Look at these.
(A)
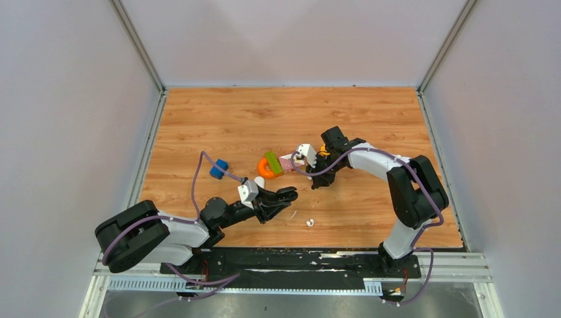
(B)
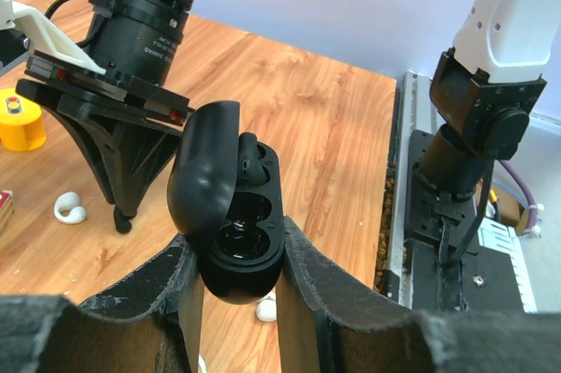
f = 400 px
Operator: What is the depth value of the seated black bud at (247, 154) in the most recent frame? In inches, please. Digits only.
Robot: 5.2
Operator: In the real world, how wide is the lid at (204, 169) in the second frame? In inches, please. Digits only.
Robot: 0.7
